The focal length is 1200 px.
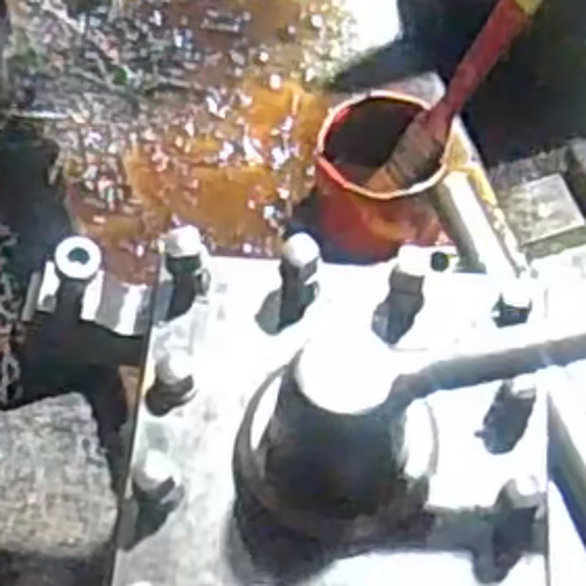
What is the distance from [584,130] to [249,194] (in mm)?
215

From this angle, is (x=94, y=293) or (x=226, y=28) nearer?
(x=94, y=293)

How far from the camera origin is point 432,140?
1.856 feet

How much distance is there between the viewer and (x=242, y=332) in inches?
16.37

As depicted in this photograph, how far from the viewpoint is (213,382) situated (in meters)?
0.41

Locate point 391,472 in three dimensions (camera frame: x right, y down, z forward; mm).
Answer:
(31, 56, 373)

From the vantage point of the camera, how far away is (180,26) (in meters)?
0.67

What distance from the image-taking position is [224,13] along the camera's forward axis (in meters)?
0.68

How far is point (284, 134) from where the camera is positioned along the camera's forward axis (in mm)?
642

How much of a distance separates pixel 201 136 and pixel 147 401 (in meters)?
0.27

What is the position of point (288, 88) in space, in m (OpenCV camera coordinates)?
(-0.002, -0.111, 0.655)

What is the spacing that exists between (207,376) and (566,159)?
1.250 feet

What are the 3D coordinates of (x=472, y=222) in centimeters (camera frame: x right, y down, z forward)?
(7.9, -3.1, 52.5)

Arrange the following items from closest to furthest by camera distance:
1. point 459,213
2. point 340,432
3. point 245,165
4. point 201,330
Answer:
point 340,432 < point 201,330 < point 459,213 < point 245,165

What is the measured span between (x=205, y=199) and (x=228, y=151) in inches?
1.26

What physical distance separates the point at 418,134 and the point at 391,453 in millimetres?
237

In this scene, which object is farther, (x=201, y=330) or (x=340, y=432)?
(x=201, y=330)

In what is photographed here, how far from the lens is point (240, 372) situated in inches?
16.10

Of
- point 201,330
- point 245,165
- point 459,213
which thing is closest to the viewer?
point 201,330

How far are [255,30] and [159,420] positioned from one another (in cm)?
33.3

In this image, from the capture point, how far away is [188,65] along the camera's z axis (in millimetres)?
661

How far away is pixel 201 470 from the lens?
1.292 feet

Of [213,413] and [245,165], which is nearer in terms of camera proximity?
[213,413]
